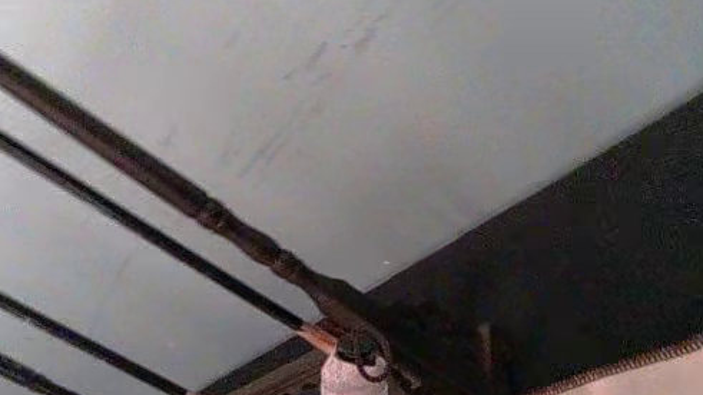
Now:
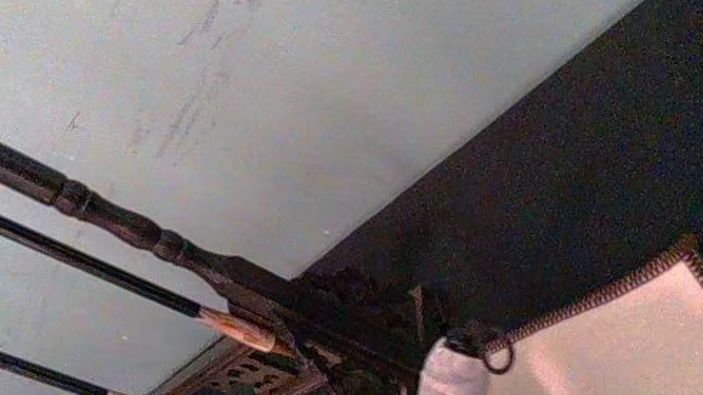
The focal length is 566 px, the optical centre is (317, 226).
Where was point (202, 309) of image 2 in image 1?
[304, 324]
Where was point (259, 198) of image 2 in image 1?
[329, 224]
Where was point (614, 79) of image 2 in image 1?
[691, 150]
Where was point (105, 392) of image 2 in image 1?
[184, 392]
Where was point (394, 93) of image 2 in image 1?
[474, 141]
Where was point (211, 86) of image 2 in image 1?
[304, 118]
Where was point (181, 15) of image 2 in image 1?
[289, 52]
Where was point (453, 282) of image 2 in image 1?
[517, 323]
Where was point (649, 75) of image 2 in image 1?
out of view
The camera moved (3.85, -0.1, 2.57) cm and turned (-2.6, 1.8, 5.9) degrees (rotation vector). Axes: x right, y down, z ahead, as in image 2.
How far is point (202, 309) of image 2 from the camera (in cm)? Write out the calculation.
In image 1: (304, 324)
Lens distortion: small
Corrected for the turn = (304, 324) rotated by (2.6, -1.8, -5.9) degrees = (295, 300)
Disparity in x = 295 − 202 = 93 px
Pixels from centre = 295 − 317 = -22 px
Depth = (focal length × move right − pixels from centre × move ahead) ÷ disparity = (566 × 3.85 − (-22) × 2.57) ÷ 93 = (2179.1 − (-56.54)) ÷ 93 = 2235.64 ÷ 93 = 24.0 cm
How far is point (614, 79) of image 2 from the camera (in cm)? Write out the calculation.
In image 1: (691, 150)
Lens distortion: small
Corrected for the turn = (691, 150) rotated by (2.6, -1.8, -5.9) degrees = (658, 89)
Disparity in x = 658 − 614 = 44 px
Pixels from centre = 658 − 317 = 341 px
Depth = (focal length × move right − pixels from centre × move ahead) ÷ disparity = (566 × 3.85 − 341 × 2.57) ÷ 44 = (2179.1 − 876.37) ÷ 44 = 1302.73 ÷ 44 = 29.6 cm
